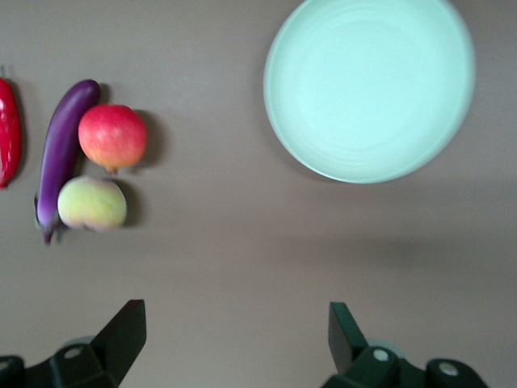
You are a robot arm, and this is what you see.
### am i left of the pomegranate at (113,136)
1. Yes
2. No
2. No

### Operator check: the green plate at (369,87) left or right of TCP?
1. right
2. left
1. right

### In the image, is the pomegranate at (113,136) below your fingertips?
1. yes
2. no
2. no

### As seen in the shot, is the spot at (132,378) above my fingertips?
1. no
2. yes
1. no

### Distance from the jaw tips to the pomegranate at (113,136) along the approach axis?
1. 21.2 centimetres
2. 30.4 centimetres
1. 21.2 centimetres

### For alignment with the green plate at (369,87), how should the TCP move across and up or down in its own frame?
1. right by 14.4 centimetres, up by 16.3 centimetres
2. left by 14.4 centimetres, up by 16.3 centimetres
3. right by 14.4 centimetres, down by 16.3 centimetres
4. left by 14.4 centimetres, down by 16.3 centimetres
1. right by 14.4 centimetres, up by 16.3 centimetres

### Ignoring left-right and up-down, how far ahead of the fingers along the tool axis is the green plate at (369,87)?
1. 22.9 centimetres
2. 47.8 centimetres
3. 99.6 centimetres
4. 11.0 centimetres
1. 22.9 centimetres

